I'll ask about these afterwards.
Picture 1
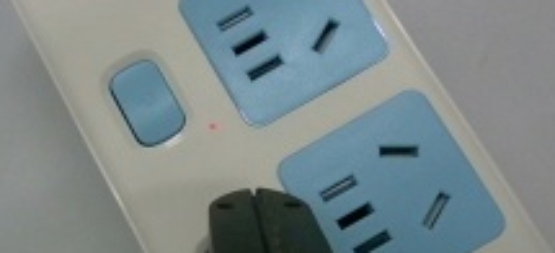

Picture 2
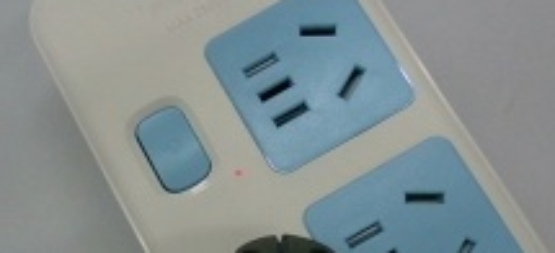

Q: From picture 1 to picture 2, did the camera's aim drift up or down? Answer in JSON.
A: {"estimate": "up"}
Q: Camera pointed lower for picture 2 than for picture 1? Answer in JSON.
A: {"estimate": "no"}
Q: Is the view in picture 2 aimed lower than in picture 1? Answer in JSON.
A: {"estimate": "no"}
